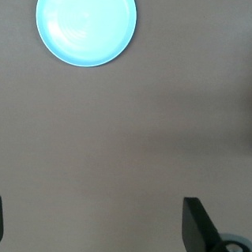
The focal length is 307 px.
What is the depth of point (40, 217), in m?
0.636
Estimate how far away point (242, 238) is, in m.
0.639
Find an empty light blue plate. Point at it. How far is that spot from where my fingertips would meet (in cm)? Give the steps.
Where the fingertips would meet: pixel (92, 214), depth: about 16.4 cm
Empty light blue plate: pixel (86, 3), depth: about 56.8 cm
Forward = object depth - fingertip depth = 56.8 - 16.4 = 40.4 cm
Right of the fingertips: about -3.6 cm
Down from the fingertips: about -23.9 cm
Distance = sqrt(forward^2 + right^2 + down^2) = sqrt(40.4^2 + (-3.6)^2 + (-23.9)^2) = 47.1 cm
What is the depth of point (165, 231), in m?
0.638
